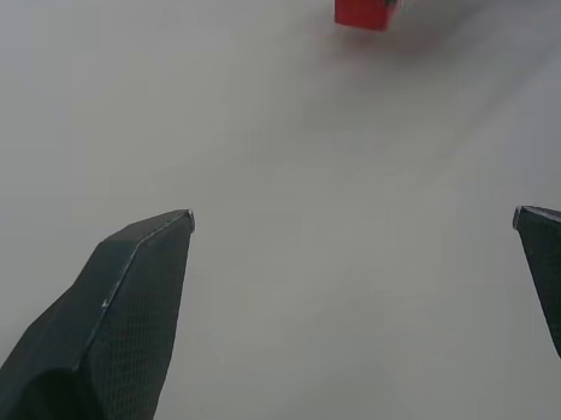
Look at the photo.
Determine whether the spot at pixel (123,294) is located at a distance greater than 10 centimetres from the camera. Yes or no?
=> no
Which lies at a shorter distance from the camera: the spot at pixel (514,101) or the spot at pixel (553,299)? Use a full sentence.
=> Of the spot at pixel (514,101) and the spot at pixel (553,299), the lower depth value goes to the spot at pixel (553,299).
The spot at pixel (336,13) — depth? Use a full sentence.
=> The distance from the camera to the spot at pixel (336,13) is 25.8 centimetres.
